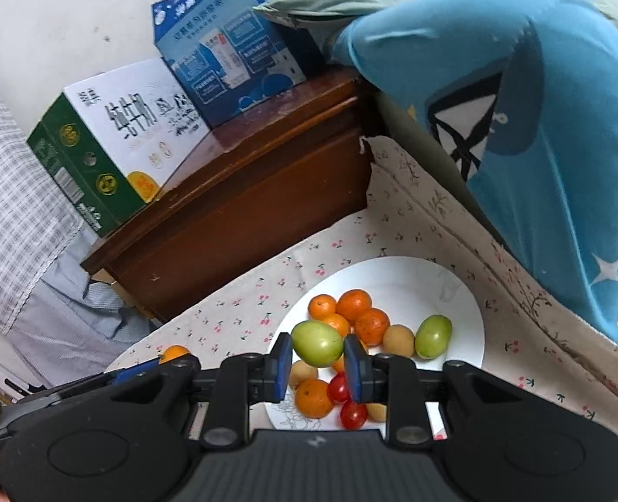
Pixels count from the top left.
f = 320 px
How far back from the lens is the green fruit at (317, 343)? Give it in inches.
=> 5.5 in
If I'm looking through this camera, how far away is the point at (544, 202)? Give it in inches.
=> 4.7 in
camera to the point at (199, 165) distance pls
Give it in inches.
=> 15.0 in
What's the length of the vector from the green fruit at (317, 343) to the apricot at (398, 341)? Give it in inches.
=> 5.0 in
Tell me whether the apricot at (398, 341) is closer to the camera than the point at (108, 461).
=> no
